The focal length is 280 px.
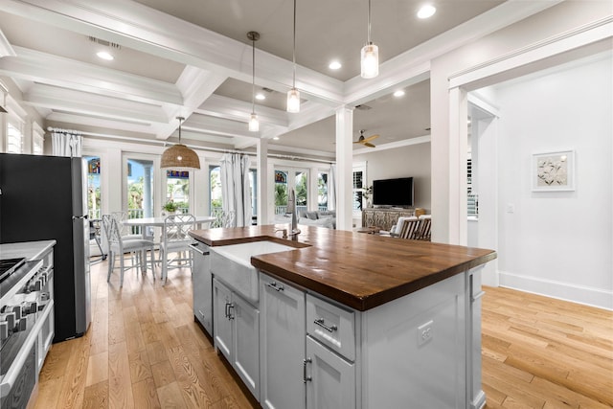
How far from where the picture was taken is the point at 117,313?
2.91 meters

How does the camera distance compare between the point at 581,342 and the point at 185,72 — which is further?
the point at 185,72

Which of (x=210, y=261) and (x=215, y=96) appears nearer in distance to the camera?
(x=210, y=261)

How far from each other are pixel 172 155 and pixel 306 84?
90.7 inches

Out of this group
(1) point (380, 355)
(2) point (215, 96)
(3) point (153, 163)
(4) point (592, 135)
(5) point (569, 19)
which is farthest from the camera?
(3) point (153, 163)

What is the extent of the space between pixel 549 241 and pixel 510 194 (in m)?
0.70

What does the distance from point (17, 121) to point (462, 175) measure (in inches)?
214

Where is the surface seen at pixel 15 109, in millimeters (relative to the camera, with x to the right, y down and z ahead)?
(-3712, -1211, 3535)

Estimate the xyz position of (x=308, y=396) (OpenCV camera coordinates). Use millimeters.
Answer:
(10, 775, 1120)

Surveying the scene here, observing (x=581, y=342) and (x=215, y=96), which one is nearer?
(x=581, y=342)

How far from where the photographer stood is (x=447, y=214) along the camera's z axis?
2723 mm

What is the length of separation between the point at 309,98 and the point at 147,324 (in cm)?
316

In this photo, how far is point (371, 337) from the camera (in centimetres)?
93

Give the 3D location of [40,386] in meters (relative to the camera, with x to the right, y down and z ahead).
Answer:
(-1.72, 1.18, 1.79)

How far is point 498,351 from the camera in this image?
2.21 m

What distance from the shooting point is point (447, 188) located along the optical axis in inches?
107

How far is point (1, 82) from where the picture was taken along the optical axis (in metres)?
3.02

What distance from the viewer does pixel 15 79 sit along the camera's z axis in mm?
3467

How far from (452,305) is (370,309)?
643mm

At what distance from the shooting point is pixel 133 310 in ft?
9.79

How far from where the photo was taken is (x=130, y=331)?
99.4 inches

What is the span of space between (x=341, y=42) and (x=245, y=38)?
955 millimetres

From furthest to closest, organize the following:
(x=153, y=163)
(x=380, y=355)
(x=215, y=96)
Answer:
(x=153, y=163) > (x=215, y=96) > (x=380, y=355)
